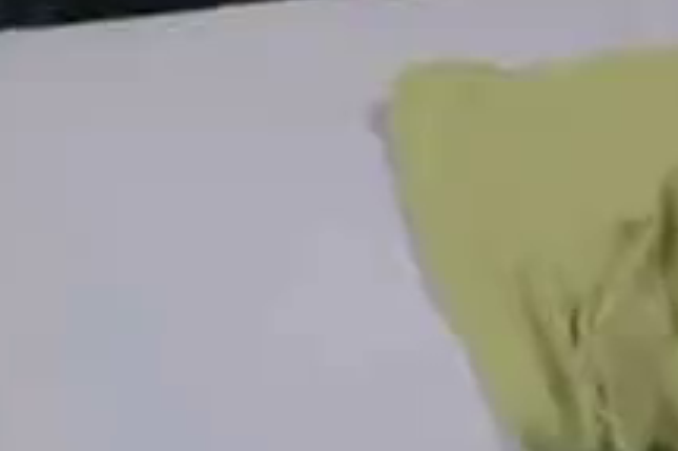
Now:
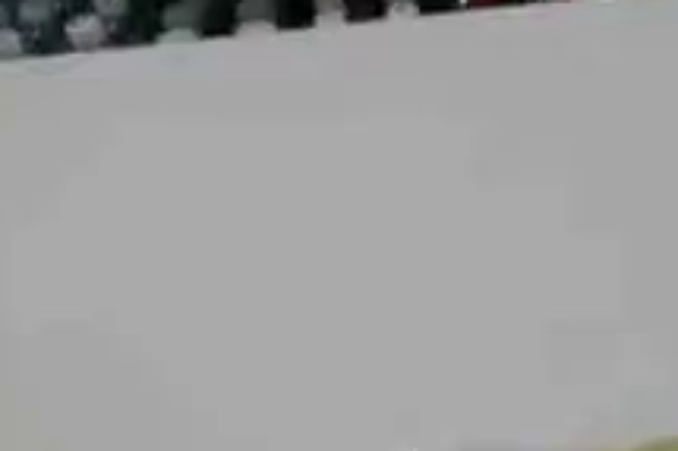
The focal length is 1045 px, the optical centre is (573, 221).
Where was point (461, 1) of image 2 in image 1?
hidden
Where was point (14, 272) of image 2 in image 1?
out of view
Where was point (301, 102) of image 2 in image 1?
[169, 57]
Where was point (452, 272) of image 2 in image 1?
[273, 150]
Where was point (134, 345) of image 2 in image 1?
[20, 200]
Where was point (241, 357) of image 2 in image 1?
[103, 203]
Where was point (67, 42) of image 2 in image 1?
out of view
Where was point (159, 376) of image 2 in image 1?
[39, 217]
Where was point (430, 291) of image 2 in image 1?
[254, 162]
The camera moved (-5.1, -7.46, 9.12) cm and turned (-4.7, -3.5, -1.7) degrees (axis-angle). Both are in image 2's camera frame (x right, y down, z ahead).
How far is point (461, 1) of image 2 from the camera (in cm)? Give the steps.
Match in image 1: hidden, so can't triangulate
Depth by eye: about 99.2 cm
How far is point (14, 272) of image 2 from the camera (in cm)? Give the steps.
Match in image 1: out of view, so can't triangulate
Depth by eye: about 30.2 cm
